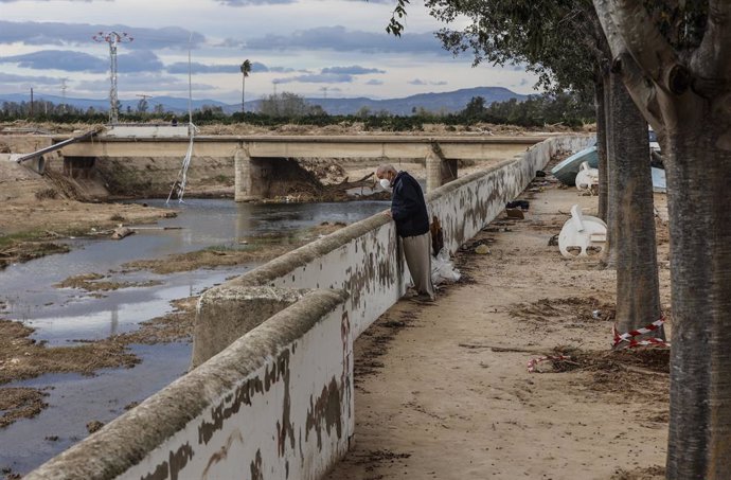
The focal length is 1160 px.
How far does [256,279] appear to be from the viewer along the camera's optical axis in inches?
352

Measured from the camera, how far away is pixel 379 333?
12945 mm

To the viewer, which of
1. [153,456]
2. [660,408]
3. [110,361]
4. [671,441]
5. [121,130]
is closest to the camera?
[153,456]

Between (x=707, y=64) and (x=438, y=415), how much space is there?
414 cm

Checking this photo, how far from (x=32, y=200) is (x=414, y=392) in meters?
49.3

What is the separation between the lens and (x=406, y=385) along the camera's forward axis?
35.0 feet

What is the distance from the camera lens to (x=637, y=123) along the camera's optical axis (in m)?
12.9

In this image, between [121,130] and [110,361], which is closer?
[110,361]

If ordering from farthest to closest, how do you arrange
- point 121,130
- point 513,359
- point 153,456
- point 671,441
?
point 121,130 > point 513,359 > point 671,441 > point 153,456

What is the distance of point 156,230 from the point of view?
4703cm

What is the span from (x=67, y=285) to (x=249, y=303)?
2349cm

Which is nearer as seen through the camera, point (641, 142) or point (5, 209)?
point (641, 142)

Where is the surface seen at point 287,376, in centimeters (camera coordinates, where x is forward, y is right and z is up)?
(679, -45, -80)

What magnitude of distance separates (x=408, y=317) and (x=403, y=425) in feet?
15.4

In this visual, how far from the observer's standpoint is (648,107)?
23.4 feet

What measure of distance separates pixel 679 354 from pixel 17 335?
18036 mm

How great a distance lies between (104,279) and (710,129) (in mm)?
26355

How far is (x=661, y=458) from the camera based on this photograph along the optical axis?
838 centimetres

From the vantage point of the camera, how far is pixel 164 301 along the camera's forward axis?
27047mm

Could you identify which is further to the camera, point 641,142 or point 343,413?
point 641,142

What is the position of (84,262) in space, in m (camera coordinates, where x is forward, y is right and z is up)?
(35.50, -8.58, -0.68)

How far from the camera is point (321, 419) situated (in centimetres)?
772

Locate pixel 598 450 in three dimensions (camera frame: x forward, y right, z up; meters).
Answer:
(8.63, 1.73, -1.56)
